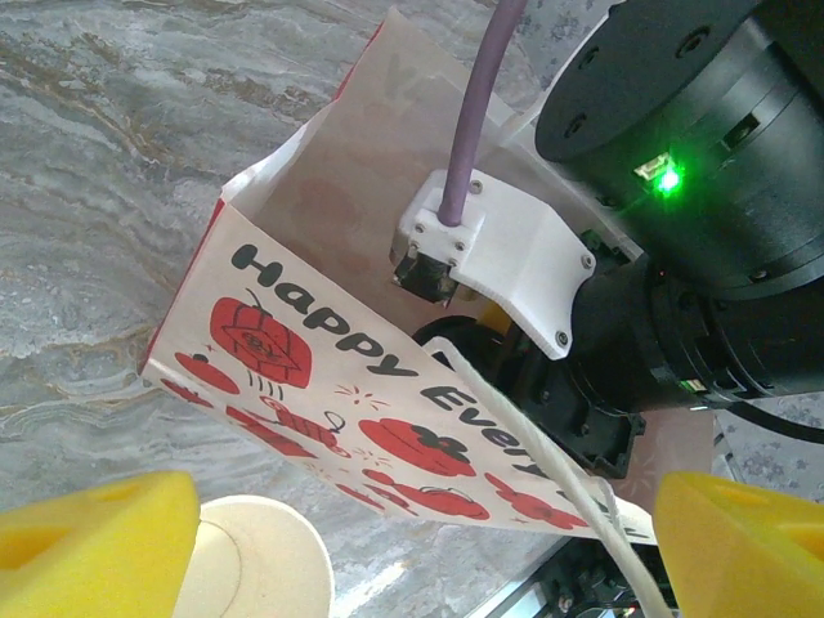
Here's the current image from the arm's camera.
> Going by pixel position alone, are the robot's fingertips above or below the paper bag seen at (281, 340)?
below
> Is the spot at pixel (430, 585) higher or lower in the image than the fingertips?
lower
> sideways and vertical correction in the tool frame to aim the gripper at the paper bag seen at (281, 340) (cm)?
5.4 left / 2.2 down
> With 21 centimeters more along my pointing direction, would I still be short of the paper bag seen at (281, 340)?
no
